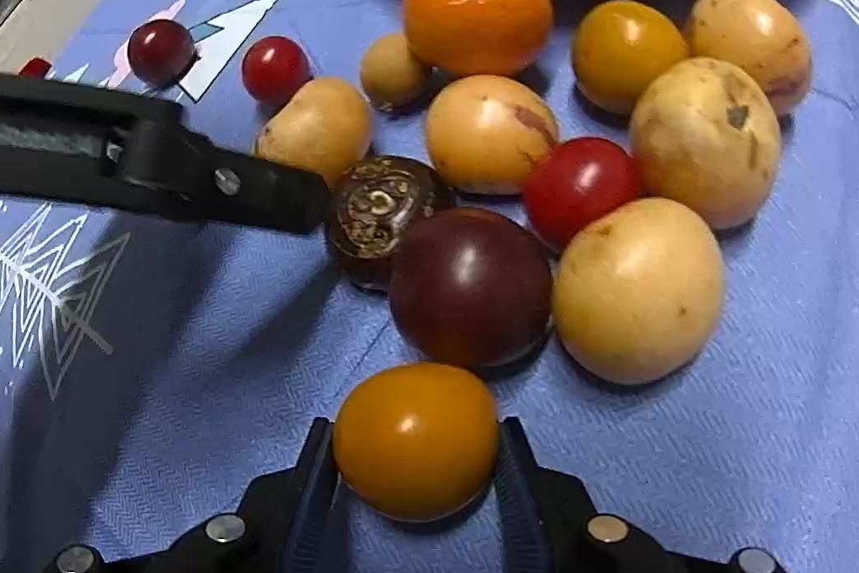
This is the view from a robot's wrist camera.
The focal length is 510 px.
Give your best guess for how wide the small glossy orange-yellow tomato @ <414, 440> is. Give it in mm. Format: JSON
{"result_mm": 37}
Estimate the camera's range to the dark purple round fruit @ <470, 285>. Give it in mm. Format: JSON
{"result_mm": 114}
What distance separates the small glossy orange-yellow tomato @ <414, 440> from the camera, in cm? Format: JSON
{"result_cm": 10.1}
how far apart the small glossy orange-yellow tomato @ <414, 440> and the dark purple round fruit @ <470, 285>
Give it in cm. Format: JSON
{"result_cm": 3.7}
